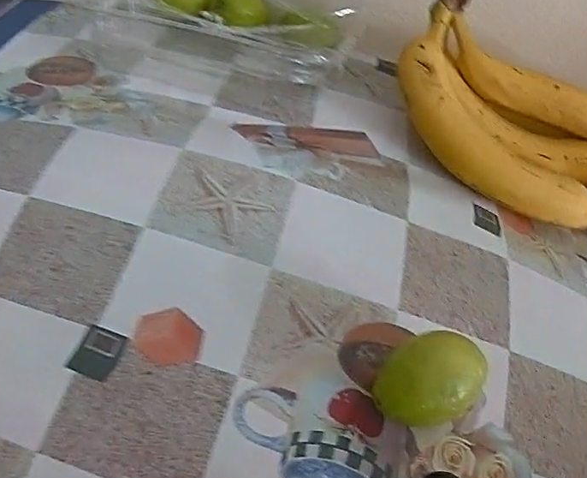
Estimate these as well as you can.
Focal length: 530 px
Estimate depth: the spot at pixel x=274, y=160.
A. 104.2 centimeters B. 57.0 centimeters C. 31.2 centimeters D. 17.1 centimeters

C

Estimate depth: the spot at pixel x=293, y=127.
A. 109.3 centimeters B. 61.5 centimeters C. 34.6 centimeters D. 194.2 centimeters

C

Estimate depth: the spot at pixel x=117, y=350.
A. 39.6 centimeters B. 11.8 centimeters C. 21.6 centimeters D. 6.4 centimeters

C

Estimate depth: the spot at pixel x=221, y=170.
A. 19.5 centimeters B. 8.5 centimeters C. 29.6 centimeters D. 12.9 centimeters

C

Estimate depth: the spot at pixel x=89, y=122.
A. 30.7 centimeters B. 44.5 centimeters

A

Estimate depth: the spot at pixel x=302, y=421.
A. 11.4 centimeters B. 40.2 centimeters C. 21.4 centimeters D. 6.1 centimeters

C

